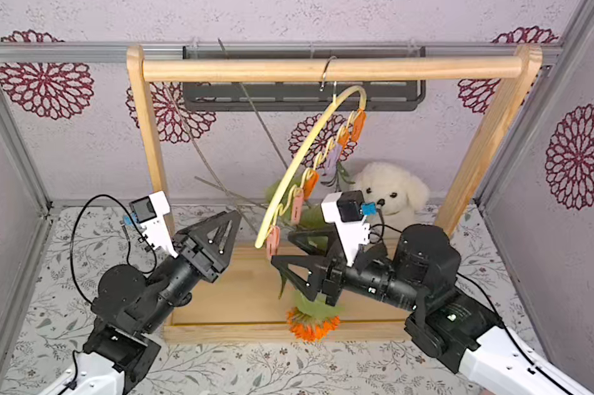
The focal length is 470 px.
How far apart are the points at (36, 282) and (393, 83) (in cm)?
91.0
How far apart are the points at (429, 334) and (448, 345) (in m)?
0.024
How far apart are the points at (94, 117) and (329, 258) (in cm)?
73.4
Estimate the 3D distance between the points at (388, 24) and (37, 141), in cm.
83.7
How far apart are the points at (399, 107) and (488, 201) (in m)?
0.484
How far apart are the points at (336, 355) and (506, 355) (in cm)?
47.7
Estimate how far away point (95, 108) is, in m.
1.064
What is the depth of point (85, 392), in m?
0.527
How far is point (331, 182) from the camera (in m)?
0.943
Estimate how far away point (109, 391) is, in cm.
55.5
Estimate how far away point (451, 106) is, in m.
1.071
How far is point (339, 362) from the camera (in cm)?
95.5
